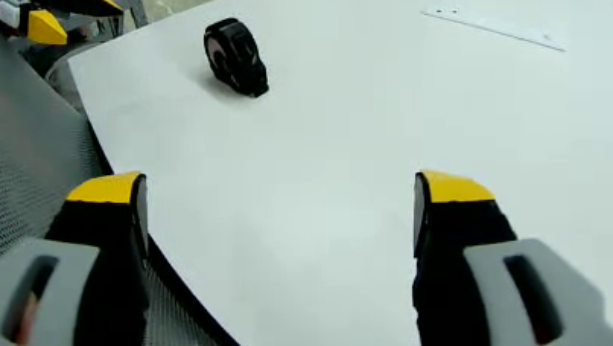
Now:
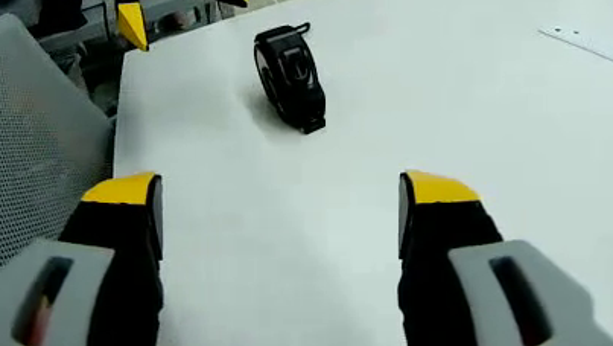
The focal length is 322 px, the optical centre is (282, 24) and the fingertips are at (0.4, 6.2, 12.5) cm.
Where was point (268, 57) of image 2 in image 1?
[222, 42]
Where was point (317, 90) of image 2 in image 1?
[259, 64]
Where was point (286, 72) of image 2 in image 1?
[238, 51]
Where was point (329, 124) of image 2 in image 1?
[272, 89]
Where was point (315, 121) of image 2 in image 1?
[261, 87]
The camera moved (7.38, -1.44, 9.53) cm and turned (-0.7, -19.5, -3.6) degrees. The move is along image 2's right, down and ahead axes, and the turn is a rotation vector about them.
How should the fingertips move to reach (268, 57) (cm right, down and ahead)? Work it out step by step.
Same point in image 1: (222, 42)
Lens distortion: small
Corrected for the turn = (222, 42) rotated by (0.7, 19.5, 3.6) degrees = (332, 38)
Shift in x = 332 - 268 = 64 px
Pixels from centre = 332 - 282 = 50 px
Depth = (focal length · move right - pixels from centre · move ahead) / shift = (322 · 7.38 - 50 · 9.53) / 64 = (2376.36 - 476.5) / 64 = 1899.86 / 64 = 29.7 cm
Right of the camera = (x - centre x) · depth / focal length = (268 - 282) · 29.7 / 322 = -1.3 cm
Down from the camera = (y - centre y) · depth / focal length = (57 - 24) · 29.7 / 322 = 3.0 cm
From the fingertips = (right, down, depth) - fingertips = (-1.3, 3.0, 29.7) - (0.4, 6.2, 12.5) = (-1.7, -3.2, 17.2) cm
Between the fingers? no
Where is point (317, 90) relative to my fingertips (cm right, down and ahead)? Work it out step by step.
Same point in image 1: (259, 64)
Lens distortion: small
Corrected for the turn = (259, 64) rotated by (0.7, 19.5, 3.6) degrees = (368, 63)
Shift in x = 368 - 317 = 51 px
Pixels from centre = 368 - 282 = 86 px
Depth = (focal length · move right - pixels from centre · move ahead) / shift = (322 · 7.38 - 86 · 9.53) / 51 = (2376.36 - 819.58) / 51 = 1556.78 / 51 = 30.5 cm
Right of the camera = (x - centre x) · depth / focal length = (317 - 282) · 30.5 / 322 = 3.3 cm
Down from the camera = (y - centre y) · depth / focal length = (90 - 24) · 30.5 / 322 = 6.3 cm
From the fingertips = (right, down, depth) - fingertips = (3.3, 6.3, 30.5) - (0.4, 6.2, 12.5) = (2.9, 0.1, 18.0) cm
Between the fingers? no
